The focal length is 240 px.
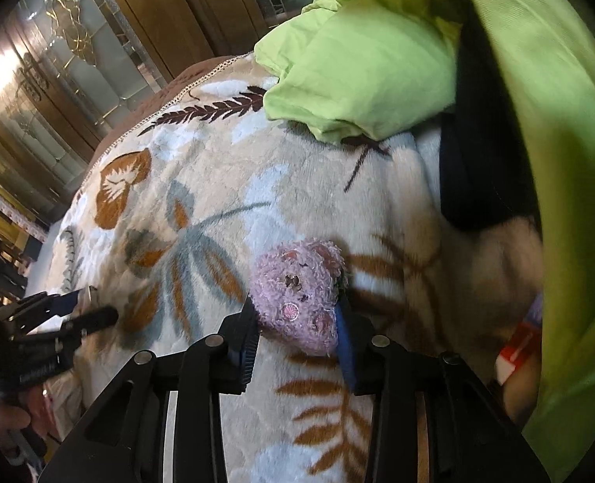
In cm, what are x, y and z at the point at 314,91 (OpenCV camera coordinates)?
(0.9, -8.1, 11.2)

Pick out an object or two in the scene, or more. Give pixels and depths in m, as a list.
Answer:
- crumpled green cloth [360, 62]: 0.097 m
- small pink plush toy [298, 296]: 0.099 m
- dark garment [478, 159]: 0.096 m

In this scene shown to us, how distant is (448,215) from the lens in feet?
0.396

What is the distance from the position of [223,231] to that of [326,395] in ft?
0.400

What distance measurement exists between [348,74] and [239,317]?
0.128m

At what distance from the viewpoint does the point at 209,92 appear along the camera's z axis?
0.263 meters

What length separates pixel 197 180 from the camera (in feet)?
0.641

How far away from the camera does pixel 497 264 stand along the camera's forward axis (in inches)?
3.82

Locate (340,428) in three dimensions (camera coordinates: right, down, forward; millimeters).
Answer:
(22, 94, 93)

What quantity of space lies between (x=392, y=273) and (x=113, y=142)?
0.470 meters

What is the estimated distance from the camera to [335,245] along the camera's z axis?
132 mm

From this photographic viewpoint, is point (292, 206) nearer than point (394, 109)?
No

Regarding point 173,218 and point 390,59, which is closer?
point 390,59

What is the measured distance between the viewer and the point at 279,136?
0.191 metres

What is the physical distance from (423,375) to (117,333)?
205 millimetres

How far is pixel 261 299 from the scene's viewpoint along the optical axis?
0.331 ft

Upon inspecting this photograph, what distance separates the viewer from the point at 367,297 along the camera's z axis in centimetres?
11.4

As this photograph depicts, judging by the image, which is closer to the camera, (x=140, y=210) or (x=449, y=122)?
(x=449, y=122)
